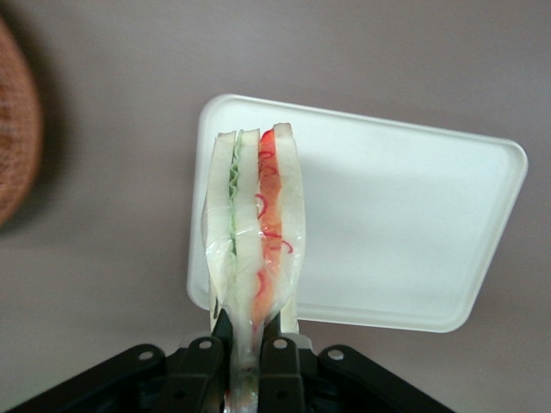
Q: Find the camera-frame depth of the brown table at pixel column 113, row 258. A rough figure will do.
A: around 41 centimetres
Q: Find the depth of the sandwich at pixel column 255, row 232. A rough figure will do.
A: around 16 centimetres
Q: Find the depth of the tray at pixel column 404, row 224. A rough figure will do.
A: around 42 centimetres
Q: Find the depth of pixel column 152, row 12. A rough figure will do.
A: around 33 centimetres
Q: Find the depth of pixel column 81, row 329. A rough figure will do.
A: around 44 centimetres
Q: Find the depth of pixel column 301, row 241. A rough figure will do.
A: around 16 centimetres
